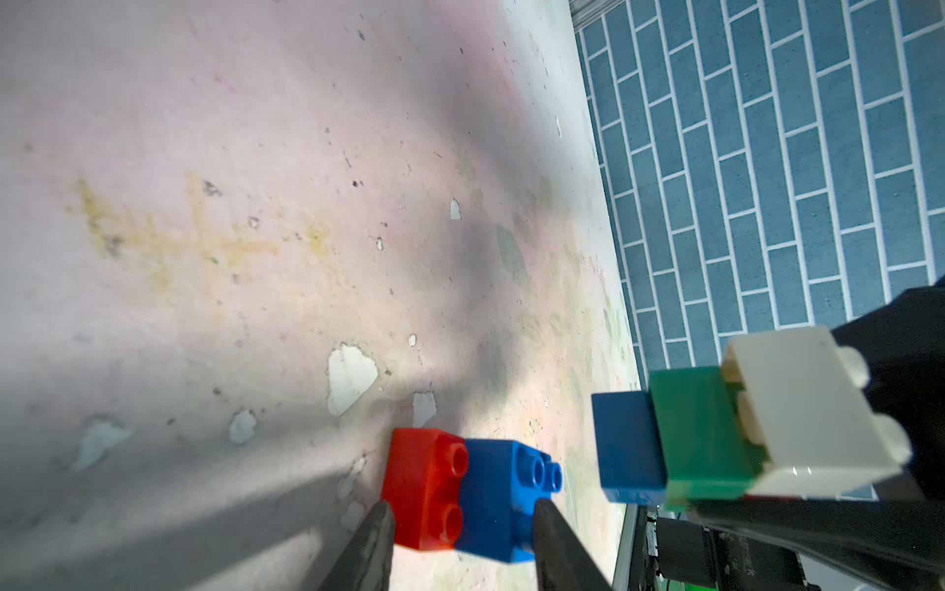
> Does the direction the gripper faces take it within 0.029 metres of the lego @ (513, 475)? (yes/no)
yes
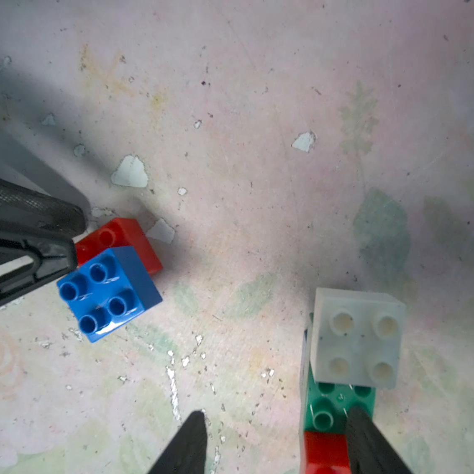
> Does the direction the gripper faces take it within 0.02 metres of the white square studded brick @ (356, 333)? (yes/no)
no
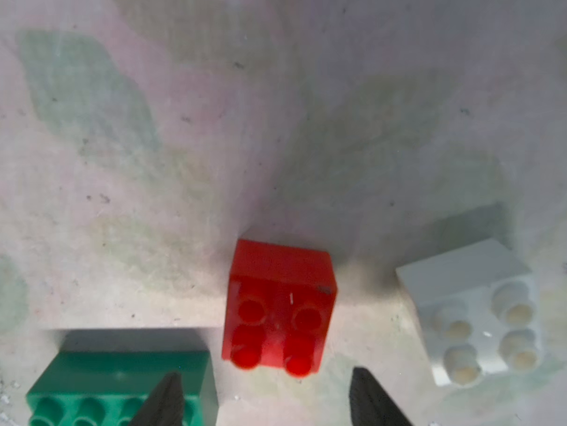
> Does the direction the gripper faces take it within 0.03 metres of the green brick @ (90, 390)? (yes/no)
no
